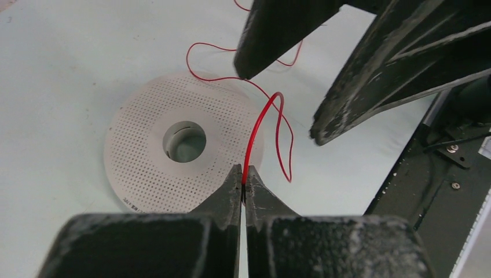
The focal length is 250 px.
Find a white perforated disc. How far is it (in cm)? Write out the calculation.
Location: (159, 185)
Edge pixels: (118, 196), (232, 85)
Apparent size = √((232 - 118)² + (196 - 85)²) = 159 px
Physical size ≈ 19.6 cm
Depth = focal length × physical size / apparent size = 250 × 19.6 / 159 = 30.8 cm
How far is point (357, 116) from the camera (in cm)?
9.8
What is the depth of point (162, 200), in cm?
28.8
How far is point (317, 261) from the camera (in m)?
0.031
